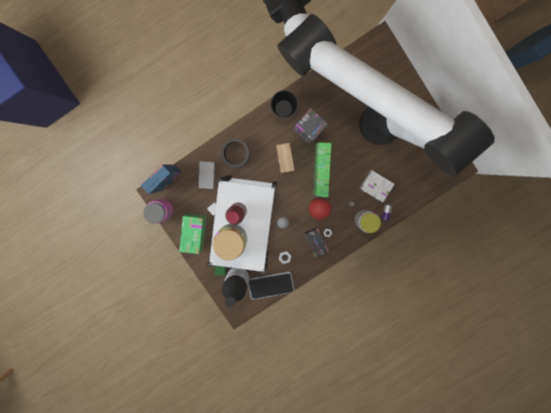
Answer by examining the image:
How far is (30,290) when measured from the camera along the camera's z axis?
2347 mm

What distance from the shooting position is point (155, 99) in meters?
2.246

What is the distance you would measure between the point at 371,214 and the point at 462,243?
3.850ft

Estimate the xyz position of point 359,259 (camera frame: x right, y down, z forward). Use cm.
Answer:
(45.4, 28.7, 233.0)

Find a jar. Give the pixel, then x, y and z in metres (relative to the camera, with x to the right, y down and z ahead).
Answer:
(157, 211), at (-0.377, 0.015, 1.382)

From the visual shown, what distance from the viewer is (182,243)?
142.7cm

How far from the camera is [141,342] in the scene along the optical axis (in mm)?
2377

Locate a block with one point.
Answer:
(207, 175)

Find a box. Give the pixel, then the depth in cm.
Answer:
[310,126], 127.4 cm

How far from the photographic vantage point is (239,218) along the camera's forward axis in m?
1.088

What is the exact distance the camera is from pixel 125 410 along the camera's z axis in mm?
2416

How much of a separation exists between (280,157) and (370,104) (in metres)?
0.423

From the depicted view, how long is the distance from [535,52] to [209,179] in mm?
1359

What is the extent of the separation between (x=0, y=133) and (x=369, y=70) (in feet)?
6.802

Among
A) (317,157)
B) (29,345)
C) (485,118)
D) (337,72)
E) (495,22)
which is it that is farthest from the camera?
(29,345)

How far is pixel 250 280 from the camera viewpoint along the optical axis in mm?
1508

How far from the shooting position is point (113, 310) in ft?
7.736

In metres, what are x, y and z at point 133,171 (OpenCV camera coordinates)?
(-0.756, -0.185, 2.283)

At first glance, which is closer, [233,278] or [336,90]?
[233,278]

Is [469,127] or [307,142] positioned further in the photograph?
[307,142]
